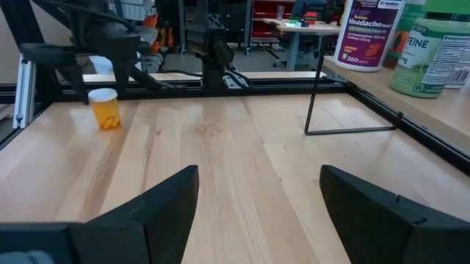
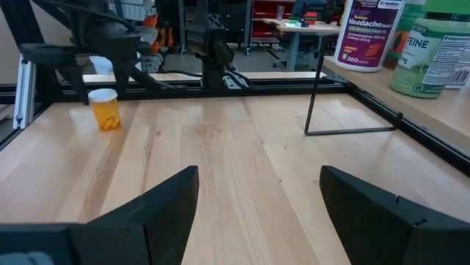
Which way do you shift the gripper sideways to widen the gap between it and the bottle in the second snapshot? left
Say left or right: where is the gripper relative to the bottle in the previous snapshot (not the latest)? left
